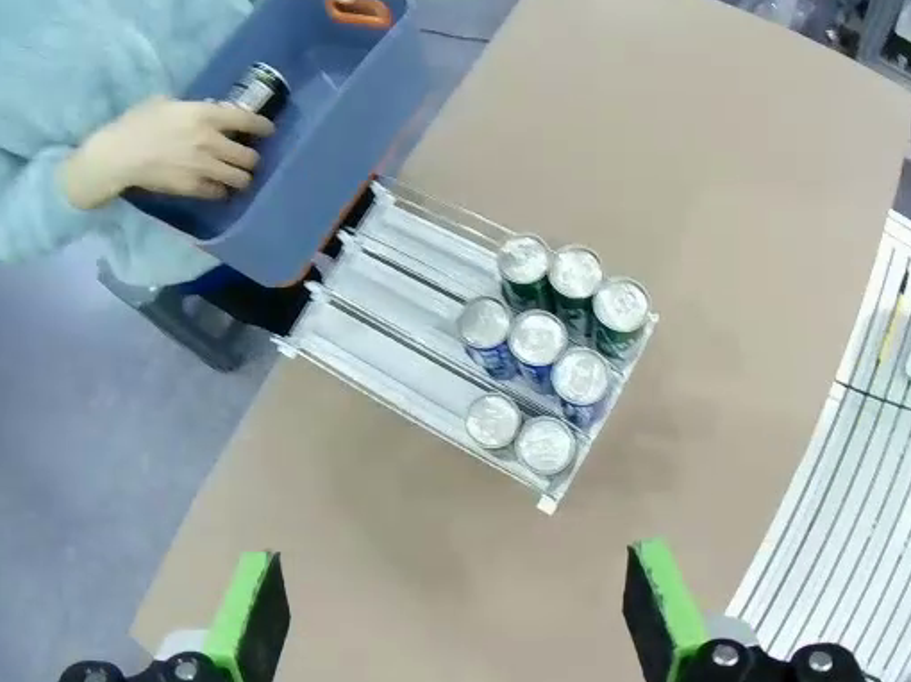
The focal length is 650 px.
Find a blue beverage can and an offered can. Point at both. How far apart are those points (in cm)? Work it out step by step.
Blue beverage can: at (583, 374), depth ~ 56.2 cm
Offered can: at (483, 324), depth ~ 59.4 cm
Gap across the image ~ 9.8 cm
Depth gap = 59.4 - 56.2 = 3.2 cm
Distance = sqrt(gap across the image**2 + depth gap**2) = sqrt(9.8**2 + 3.2**2) = 10.3 cm
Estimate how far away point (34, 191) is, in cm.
50.8
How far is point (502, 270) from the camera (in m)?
0.607
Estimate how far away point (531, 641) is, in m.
0.642
